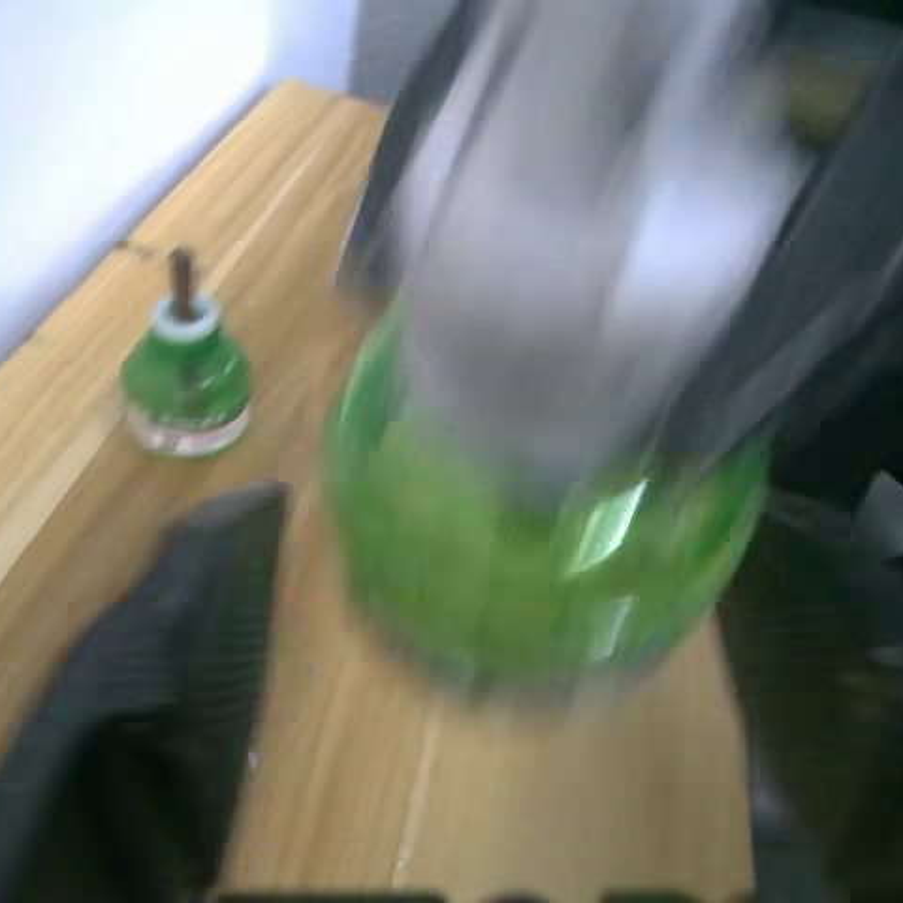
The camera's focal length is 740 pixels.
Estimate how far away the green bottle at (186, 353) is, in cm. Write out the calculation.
True span ≈ 4.0 cm
Endpoints: (130, 353), (243, 353)
Apparent span = 243 − 130 = 113 px
Depth = focal length × true span / apparent span = 740 × 4.0 / 113 = 26.2 cm
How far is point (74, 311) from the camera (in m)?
0.322
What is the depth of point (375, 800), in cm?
20.5
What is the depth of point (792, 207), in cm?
6.1
